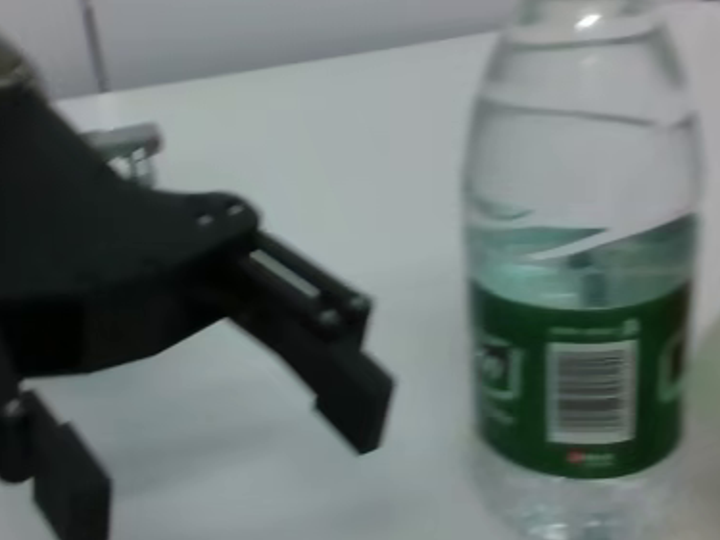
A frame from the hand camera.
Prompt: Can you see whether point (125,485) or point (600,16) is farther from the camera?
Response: point (125,485)

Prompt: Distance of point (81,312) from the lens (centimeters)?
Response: 24.1

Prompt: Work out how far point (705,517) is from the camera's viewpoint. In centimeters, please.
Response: 34.4

